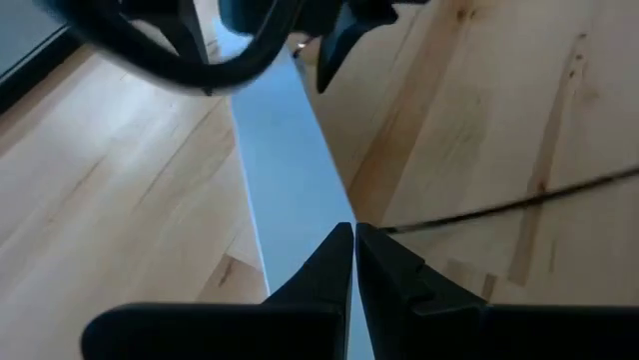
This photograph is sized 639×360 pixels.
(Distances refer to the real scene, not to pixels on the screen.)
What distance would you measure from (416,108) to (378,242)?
0.635ft

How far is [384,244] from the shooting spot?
8.6 centimetres

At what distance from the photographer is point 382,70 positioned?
11.15 inches

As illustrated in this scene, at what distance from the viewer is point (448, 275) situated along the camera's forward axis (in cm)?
18.9

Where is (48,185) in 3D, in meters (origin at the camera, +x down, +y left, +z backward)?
(0.002, 0.237, -0.277)

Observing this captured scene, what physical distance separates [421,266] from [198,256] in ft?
0.607

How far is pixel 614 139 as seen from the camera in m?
0.216

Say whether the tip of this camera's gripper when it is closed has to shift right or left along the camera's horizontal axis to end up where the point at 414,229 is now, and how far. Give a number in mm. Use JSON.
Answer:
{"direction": "right", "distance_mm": 49}

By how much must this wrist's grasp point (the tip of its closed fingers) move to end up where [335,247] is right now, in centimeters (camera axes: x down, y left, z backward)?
(-0.2, 0.6, 2.6)

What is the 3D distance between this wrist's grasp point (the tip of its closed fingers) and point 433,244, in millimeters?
109

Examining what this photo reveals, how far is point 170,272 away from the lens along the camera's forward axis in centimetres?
21.8

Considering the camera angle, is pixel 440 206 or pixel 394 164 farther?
pixel 394 164

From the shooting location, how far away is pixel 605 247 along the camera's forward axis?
0.183m

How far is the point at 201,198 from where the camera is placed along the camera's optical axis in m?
0.245

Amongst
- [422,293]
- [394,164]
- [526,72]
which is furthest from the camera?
[526,72]

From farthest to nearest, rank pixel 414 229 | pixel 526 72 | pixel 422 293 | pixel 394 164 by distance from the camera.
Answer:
pixel 526 72, pixel 394 164, pixel 414 229, pixel 422 293

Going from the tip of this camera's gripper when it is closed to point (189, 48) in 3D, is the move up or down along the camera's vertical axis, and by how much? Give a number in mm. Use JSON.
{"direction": "up", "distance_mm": 98}

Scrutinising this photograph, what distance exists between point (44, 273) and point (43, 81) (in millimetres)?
249

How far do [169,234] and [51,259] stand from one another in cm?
9.3

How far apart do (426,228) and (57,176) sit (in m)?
0.311

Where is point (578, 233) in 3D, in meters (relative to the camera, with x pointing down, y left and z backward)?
(0.030, -0.151, -0.189)

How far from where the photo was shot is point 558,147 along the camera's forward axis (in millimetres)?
219

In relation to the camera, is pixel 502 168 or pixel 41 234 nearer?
pixel 502 168

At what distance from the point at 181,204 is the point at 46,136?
0.186 m

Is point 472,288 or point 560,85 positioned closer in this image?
point 472,288

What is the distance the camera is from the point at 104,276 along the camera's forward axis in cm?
22.4

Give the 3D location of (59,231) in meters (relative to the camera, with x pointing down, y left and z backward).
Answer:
(0.038, 0.205, -0.250)
